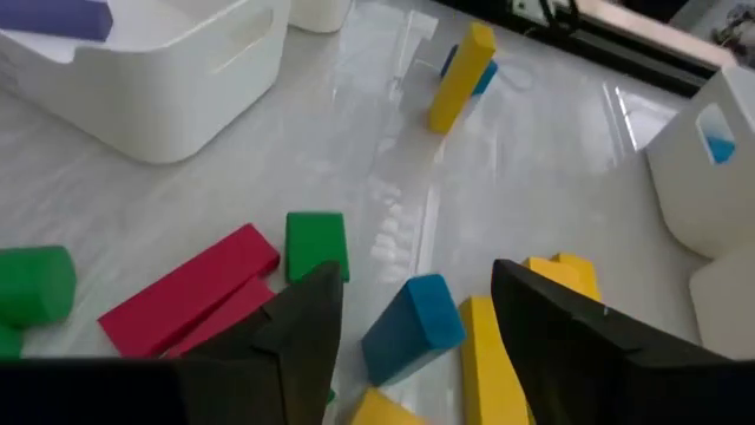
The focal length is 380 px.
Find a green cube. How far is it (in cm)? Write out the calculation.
Position in the image: (315, 243)
Edge pixels: (286, 247), (346, 247)
Size in pixels = 346 - 286 = 60 px
Real size ≈ 3.0 cm
Depth = focal length × real size / size in pixels = 380 × 3.0 / 60 = 19.0 cm
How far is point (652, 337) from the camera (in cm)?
6.3
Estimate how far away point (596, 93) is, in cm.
39.2
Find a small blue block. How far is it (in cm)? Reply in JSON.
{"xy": [413, 321], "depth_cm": 13.0}
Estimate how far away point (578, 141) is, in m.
0.337
